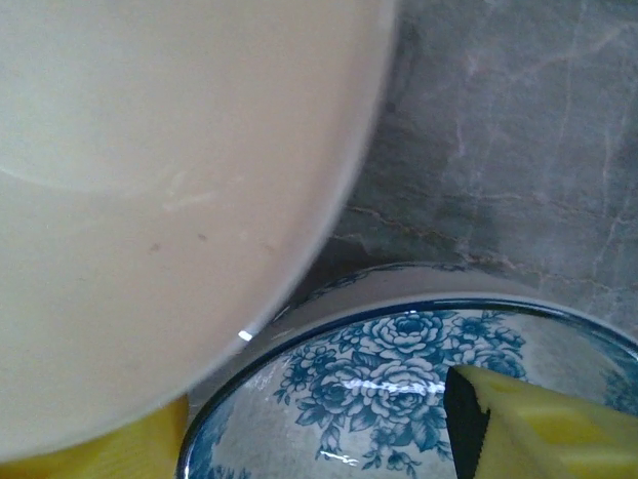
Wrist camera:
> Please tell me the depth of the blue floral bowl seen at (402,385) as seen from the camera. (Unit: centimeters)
13.7
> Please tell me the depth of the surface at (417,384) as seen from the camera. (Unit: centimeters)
13.7
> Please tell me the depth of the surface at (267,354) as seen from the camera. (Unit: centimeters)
7.6
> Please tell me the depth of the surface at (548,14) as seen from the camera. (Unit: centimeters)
9.9
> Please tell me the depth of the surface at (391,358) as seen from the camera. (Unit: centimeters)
13.2
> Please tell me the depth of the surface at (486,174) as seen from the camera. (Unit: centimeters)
11.8
